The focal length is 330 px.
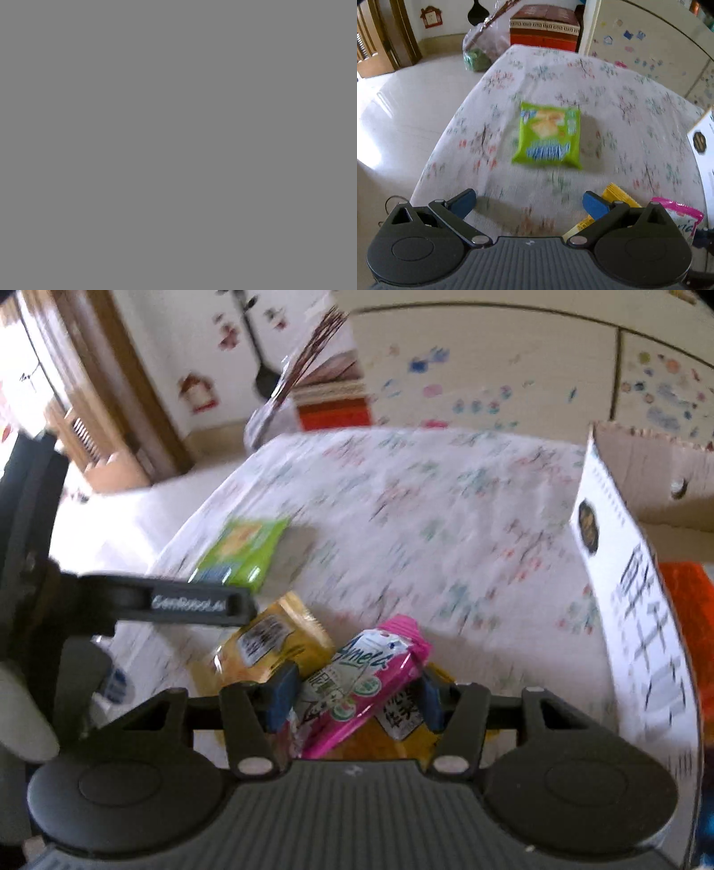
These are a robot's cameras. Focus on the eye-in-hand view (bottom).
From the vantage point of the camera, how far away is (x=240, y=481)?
34.0 centimetres

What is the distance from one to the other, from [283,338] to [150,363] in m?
0.531

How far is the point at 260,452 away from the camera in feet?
1.226

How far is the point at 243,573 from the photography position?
0.753 ft

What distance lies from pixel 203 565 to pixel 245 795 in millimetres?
233

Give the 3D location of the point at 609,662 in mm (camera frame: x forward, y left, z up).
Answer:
(138, -137, -38)

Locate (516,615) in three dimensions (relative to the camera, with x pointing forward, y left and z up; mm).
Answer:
(171, -90, -13)

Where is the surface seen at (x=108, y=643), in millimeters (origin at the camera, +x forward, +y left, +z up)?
(230, 215, -44)

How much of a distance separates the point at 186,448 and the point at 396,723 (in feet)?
4.106

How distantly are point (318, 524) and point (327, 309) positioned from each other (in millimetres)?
585

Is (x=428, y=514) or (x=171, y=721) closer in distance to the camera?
(x=171, y=721)

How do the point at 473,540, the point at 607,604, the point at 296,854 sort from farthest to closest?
the point at 473,540 → the point at 607,604 → the point at 296,854

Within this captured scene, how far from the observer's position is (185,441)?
1018 mm

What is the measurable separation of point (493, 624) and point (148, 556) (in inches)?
43.90

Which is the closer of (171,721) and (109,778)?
(109,778)

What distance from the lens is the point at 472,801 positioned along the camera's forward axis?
4.5 cm

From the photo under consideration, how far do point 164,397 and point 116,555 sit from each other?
62.8 cm

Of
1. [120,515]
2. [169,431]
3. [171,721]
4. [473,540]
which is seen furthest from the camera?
[120,515]

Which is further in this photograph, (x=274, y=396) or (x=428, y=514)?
(x=274, y=396)

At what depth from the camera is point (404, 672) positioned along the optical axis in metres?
0.117

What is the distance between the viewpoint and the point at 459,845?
0.036m

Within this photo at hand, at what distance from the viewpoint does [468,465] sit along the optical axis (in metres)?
0.263

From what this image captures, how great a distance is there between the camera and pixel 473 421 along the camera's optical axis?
288mm
